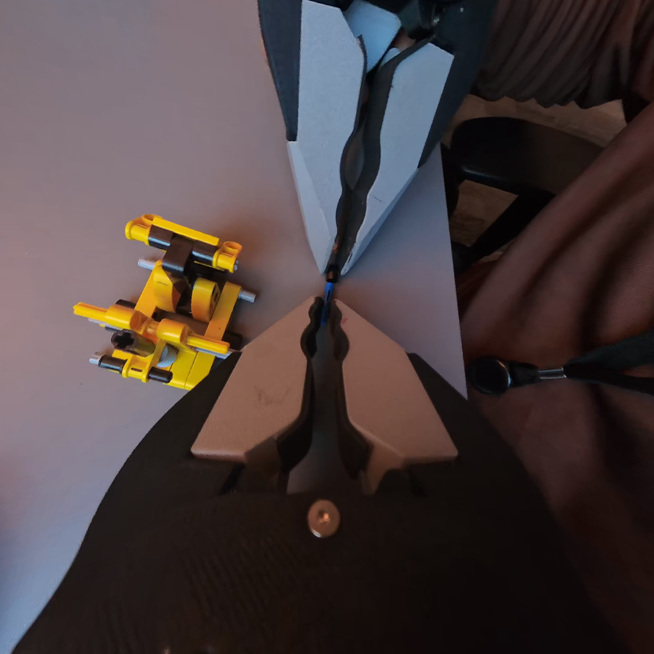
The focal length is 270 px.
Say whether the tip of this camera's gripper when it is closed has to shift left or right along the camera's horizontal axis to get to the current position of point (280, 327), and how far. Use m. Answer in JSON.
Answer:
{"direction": "left", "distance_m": 0.018}

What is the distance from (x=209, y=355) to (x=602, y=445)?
0.800 ft

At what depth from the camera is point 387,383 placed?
0.273 ft

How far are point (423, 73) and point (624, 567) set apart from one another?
0.961 feet

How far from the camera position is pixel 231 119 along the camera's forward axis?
168 mm

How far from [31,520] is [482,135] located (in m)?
0.452

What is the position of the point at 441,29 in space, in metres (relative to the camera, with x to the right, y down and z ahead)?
(0.045, -0.116, 0.107)

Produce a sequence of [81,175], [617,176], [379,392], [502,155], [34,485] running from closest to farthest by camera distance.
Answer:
[379,392], [34,485], [81,175], [617,176], [502,155]

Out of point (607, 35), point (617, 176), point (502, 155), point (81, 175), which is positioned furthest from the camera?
point (502, 155)

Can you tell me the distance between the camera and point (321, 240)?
14.1cm

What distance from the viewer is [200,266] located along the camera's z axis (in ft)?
0.397

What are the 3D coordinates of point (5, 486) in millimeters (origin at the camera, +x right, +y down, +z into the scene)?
(-124, 61, 106)

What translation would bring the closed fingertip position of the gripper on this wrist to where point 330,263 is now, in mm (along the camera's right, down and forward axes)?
(2, -21, 3)

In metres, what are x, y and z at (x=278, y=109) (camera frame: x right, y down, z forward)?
(-0.032, -0.141, 0.178)

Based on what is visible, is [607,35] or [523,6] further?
[607,35]

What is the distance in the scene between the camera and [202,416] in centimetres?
7.3

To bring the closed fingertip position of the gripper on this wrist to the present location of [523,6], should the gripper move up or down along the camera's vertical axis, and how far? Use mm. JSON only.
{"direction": "up", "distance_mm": 209}

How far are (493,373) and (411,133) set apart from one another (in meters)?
0.181

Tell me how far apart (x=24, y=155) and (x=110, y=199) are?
0.042 metres

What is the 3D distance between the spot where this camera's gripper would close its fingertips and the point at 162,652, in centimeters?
13.1

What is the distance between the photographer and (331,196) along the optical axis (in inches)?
5.03

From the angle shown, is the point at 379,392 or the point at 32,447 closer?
the point at 379,392

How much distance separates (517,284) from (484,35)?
17.4cm

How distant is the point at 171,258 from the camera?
10.3cm

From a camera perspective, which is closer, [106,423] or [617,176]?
[106,423]

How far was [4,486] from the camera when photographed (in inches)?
4.16

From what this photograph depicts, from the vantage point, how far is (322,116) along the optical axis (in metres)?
0.111
